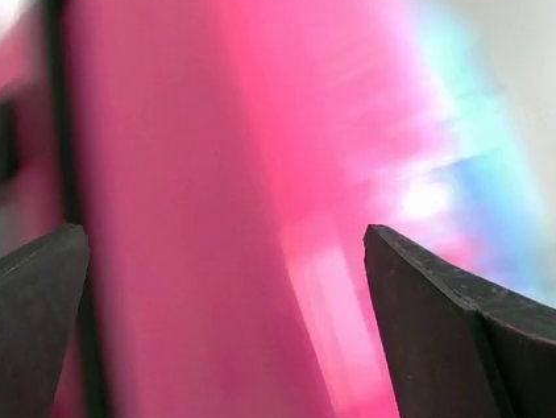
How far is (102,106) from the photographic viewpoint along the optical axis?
0.827ft

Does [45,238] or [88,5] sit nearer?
[45,238]

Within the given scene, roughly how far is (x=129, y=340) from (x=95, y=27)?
15.9cm

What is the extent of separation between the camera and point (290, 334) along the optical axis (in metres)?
0.20

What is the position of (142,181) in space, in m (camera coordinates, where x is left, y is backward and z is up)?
(0.064, -0.235, 0.013)

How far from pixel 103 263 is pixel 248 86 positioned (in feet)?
0.37

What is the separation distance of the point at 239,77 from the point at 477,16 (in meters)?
0.45

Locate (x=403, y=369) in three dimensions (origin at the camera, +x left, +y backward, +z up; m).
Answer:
(-0.027, -0.116, -0.035)

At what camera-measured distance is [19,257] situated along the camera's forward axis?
0.357 feet

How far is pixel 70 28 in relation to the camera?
26.7 centimetres

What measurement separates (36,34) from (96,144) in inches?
2.93

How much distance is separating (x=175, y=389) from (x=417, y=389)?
13.9 centimetres

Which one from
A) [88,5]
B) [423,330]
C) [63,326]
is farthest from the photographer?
[88,5]

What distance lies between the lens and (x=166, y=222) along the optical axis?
0.23m

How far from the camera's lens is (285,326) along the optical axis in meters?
0.20

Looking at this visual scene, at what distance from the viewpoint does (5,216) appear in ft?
0.93

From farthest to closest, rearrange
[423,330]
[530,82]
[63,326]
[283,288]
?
[530,82] > [283,288] > [63,326] > [423,330]

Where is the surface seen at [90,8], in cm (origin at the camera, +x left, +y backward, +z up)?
(10.0, -25.9, 10.6)

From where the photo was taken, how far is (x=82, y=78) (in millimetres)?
261

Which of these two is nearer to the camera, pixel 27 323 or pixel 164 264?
pixel 27 323

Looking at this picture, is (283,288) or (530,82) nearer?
(283,288)

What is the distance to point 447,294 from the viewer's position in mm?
93
